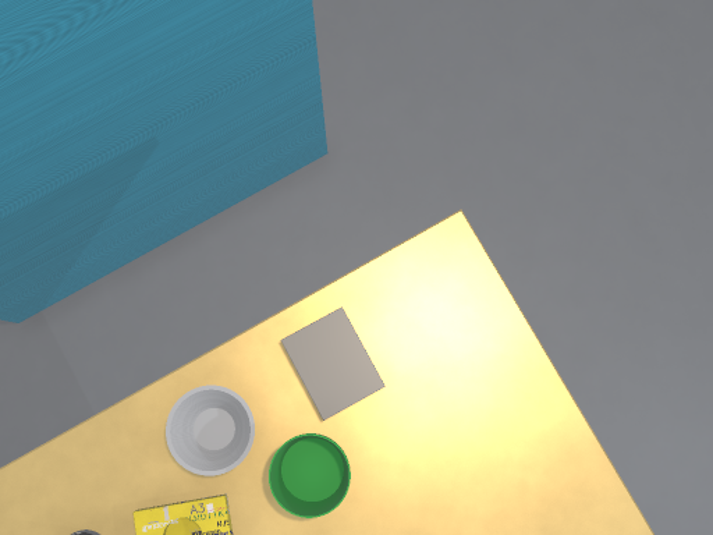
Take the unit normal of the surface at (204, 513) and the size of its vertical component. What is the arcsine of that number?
90 degrees.
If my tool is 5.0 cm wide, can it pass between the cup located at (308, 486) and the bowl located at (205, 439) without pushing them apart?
No.
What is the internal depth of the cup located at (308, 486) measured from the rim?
5.9 cm.
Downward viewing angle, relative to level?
82 degrees.
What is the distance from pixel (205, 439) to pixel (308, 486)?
11.3 cm.
